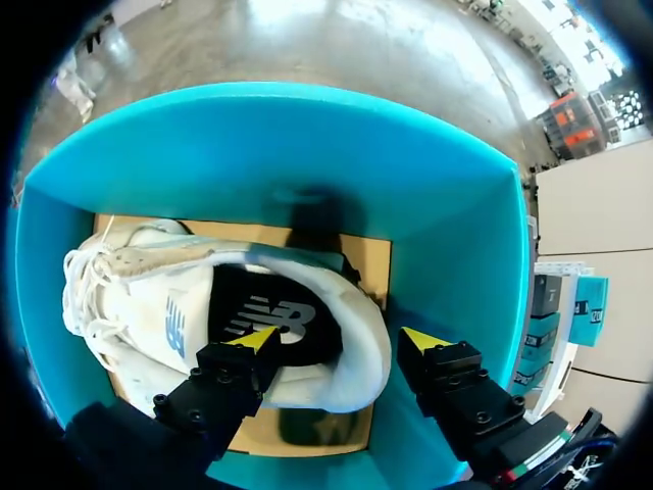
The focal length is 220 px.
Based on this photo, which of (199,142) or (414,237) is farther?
(414,237)

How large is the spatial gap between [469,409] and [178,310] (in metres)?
0.118

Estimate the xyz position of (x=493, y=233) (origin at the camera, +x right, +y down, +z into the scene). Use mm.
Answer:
(72, -8, 83)

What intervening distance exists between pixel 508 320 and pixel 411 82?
70.88 inches

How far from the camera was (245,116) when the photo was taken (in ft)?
0.174

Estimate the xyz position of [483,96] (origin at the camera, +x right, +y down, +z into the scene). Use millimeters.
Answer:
(1480, -1608, 1422)

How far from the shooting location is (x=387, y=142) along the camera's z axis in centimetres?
6.7

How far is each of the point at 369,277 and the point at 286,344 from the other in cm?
9.6

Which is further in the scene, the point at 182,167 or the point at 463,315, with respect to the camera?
the point at 463,315

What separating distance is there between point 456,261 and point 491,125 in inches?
86.60

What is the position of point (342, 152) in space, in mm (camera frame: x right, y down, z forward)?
(1, -37, 75)

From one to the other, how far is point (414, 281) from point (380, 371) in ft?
0.336

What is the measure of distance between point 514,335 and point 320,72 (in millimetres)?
1558

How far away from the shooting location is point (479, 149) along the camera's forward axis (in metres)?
0.064

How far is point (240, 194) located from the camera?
110 millimetres

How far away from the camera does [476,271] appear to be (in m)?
0.094

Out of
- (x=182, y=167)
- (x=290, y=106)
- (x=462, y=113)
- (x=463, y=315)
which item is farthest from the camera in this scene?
(x=462, y=113)

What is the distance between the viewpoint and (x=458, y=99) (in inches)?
51.49

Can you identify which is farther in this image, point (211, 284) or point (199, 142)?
point (211, 284)

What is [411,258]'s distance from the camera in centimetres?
16.1

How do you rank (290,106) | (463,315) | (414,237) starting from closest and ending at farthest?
(290,106) < (463,315) < (414,237)

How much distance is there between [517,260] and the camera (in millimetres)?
69

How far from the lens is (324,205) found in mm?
125
